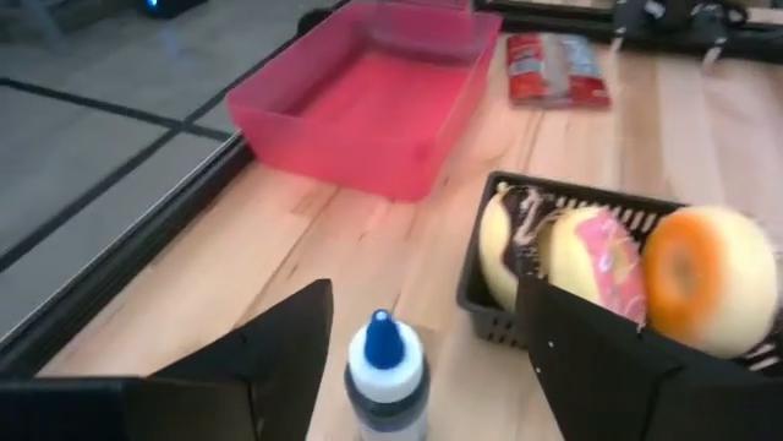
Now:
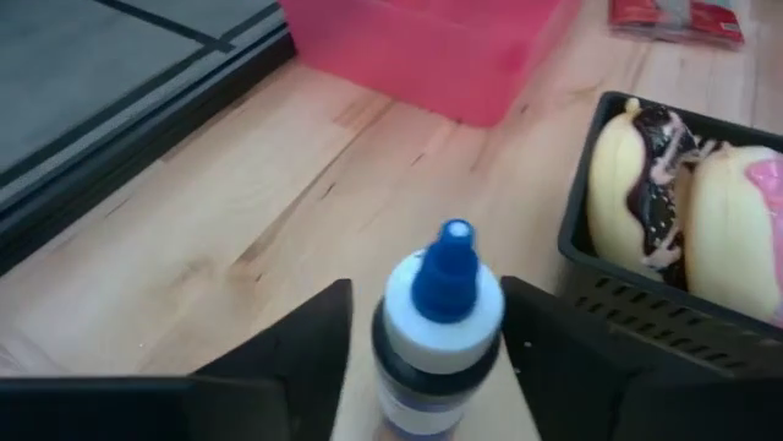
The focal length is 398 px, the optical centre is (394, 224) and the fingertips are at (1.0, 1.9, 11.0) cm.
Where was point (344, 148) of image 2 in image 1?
[302, 234]
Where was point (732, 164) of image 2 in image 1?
[569, 223]
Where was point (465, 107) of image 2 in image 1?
[394, 190]
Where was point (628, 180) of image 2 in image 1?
[500, 245]
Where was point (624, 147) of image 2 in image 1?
[496, 221]
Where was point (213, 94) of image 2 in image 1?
[193, 200]
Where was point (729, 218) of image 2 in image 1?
[569, 263]
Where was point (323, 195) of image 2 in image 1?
[288, 277]
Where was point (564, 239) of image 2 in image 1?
[461, 297]
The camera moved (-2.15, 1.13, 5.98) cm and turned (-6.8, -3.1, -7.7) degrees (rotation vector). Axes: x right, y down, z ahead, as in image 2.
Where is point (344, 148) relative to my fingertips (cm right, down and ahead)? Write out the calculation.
Match in image 1: (302, 234)
Lens distortion: small
Without the rotation = (302, 234) rotated by (6.8, 3.1, 7.7) degrees = (327, 176)
Disparity in y = 176 - 148 = 28 px
Pixels from centre = 176 - 224 = -48 px
Depth = (focal length × move down - pixels from centre × move ahead) / disparity = (398 × 1.13 - (-48) × 5.98) / 28 = (449.74 - (-287.04)) / 28 = 736.78 / 28 = 26.3 cm
Right of the camera = (x - centre x) × depth / focal length = (344 - 394) × 26.3 / 398 = -3.3 cm
Down from the camera = (y - centre y) × depth / focal length = (148 - 224) × 26.3 / 398 = -5.0 cm
From the fingertips = (right, down, depth) - fingertips = (-3.3, -5.0, 26.3) - (1.0, 1.9, 11.0) = (-4.3, -6.9, 15.3) cm
Between the fingers? no
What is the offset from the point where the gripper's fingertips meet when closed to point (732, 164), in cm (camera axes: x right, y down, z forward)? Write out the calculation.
Match in image 1: (569, 223)
Lens distortion: small
Without the rotation = (569, 223) rotated by (6.8, 3.1, 7.7) degrees = (598, 201)
Disparity in x = 598 - 732 = -134 px
Pixels from centre = 598 - 394 = 204 px
Depth = (focal length × move right - pixels from centre × move ahead) / disparity = (398 × (-2.15) - 204 × 5.98) / (-134) = (-855.7 - 1219.92) / (-134) = -2075.62 / (-134) = 15.5 cm
Right of the camera ≈ 13.4 cm
Down from the camera ≈ -2.4 cm
From the fingertips = (right, down, depth) - fingertips = (13.4, -2.4, 15.5) - (1.0, 1.9, 11.0) = (12.4, -4.3, 4.5) cm
Between the fingers? no
